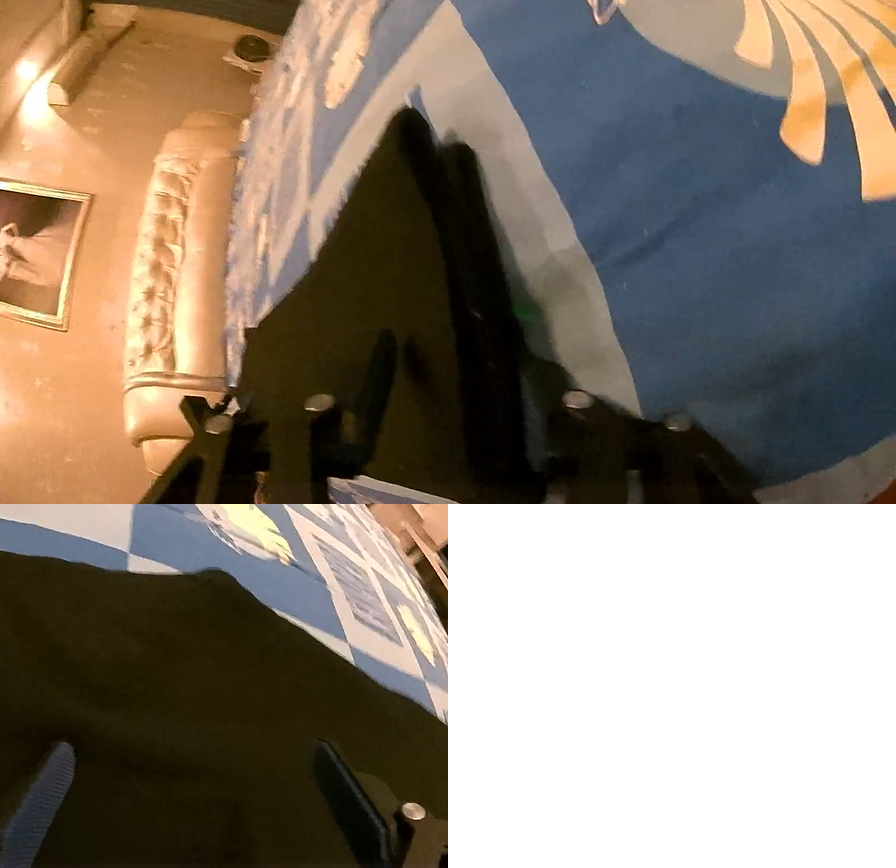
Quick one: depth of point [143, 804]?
4.7 in
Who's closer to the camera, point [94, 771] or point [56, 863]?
Point [56, 863]
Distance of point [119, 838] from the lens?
4.2 in
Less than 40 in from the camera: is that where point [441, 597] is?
Nope
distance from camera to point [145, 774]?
4.8 in
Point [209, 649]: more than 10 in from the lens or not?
Nope
